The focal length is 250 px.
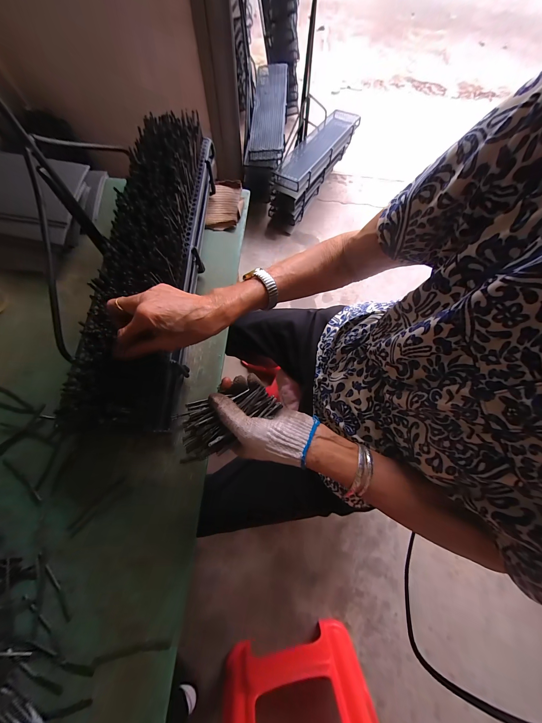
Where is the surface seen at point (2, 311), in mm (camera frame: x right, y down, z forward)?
(-509, -94, 473)

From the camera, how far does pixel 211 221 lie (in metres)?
0.56

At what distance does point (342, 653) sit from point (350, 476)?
821 mm

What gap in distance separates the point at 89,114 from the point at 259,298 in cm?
163.9

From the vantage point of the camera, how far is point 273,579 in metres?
0.82

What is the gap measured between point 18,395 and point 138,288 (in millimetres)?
299

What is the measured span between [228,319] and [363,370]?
0.674 ft

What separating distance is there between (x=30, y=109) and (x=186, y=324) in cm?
172.4

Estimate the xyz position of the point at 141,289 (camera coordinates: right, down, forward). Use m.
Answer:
(-0.186, -0.104, 0.360)

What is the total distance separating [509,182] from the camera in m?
0.17

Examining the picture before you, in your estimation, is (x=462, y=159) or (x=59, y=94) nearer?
(x=462, y=159)

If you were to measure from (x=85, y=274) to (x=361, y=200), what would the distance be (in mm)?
1490

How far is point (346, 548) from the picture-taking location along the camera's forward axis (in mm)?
851

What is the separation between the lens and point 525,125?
0.501 feet

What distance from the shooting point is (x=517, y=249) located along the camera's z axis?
0.17 m

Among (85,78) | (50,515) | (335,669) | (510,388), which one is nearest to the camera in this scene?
(510,388)

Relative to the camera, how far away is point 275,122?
3.911 feet

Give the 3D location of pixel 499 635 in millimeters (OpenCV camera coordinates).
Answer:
(734, 878, 802)

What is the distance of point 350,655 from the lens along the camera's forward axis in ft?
2.32

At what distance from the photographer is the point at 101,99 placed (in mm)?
1133

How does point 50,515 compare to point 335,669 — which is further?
point 335,669

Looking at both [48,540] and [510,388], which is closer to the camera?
[510,388]

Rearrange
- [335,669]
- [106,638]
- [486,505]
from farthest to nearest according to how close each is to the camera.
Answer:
[335,669]
[106,638]
[486,505]
